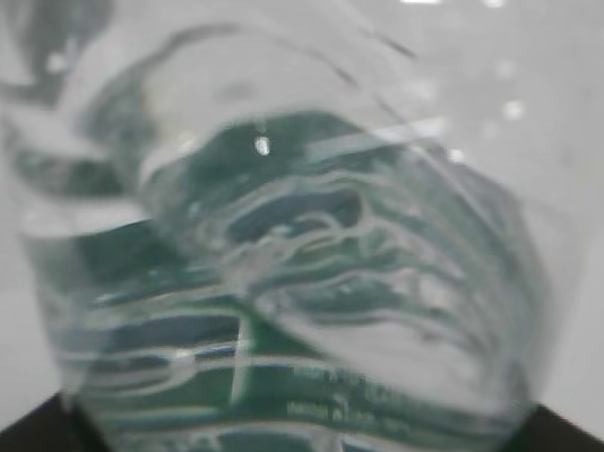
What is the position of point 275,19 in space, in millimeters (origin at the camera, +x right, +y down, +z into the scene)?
(-16, -124, 333)

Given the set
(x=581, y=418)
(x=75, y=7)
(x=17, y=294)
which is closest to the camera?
(x=17, y=294)

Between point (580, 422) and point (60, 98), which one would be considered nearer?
point (60, 98)

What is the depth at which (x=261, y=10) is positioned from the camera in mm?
330

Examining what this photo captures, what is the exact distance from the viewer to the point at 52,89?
31.2cm

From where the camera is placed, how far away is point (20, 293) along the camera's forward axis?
26.9cm

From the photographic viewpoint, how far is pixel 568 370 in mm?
444

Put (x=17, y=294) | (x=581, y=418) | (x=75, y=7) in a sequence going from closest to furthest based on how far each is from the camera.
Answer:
(x=17, y=294)
(x=75, y=7)
(x=581, y=418)

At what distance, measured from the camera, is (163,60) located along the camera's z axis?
0.318m

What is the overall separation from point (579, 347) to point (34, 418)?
446 millimetres

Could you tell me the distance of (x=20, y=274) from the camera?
0.274 m

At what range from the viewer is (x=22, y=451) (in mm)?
69

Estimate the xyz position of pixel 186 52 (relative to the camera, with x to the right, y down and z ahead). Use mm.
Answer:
(-67, -101, 320)

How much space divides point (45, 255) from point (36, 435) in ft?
0.754

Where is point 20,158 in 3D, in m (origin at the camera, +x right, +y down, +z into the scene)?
(-0.154, -0.037, 0.302)

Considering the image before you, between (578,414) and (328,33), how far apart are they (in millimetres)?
340

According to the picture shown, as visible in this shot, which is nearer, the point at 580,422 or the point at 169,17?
the point at 169,17

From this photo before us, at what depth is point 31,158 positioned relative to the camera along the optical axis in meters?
0.303

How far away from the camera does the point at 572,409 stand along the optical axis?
0.437 metres

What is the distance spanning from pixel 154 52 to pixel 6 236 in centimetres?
12.9

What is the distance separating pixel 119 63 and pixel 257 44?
0.081 m

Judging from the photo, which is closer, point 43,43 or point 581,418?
point 43,43

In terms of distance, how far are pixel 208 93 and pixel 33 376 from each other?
0.175 m
